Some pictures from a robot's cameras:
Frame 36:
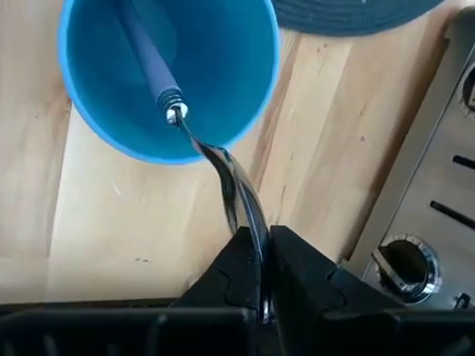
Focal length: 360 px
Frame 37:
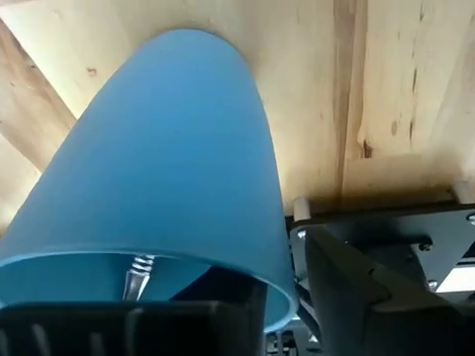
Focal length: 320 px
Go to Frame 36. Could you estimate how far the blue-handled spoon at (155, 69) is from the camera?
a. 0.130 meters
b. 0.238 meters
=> a.
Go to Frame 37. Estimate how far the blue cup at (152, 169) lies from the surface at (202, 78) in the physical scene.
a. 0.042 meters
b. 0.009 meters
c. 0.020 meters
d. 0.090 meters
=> a.
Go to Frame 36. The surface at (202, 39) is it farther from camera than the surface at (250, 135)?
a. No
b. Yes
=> a.
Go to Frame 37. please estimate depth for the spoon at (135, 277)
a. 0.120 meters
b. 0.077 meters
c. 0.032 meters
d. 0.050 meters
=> a.
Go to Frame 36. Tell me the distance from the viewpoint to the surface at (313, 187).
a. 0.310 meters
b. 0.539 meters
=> a.
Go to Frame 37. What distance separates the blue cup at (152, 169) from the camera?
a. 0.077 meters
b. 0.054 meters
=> a.
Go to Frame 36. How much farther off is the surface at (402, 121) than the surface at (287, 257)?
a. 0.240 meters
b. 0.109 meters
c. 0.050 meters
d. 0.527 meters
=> a.
